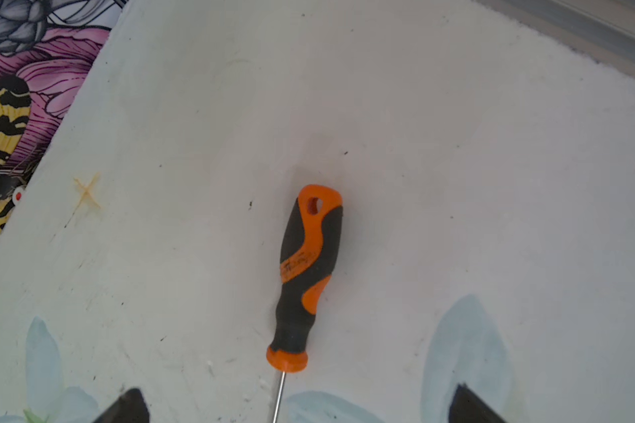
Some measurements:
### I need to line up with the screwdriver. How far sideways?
0.8 centimeters right

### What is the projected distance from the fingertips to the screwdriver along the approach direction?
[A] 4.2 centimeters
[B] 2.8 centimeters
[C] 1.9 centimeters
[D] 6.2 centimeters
D

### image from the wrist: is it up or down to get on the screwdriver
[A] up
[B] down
A

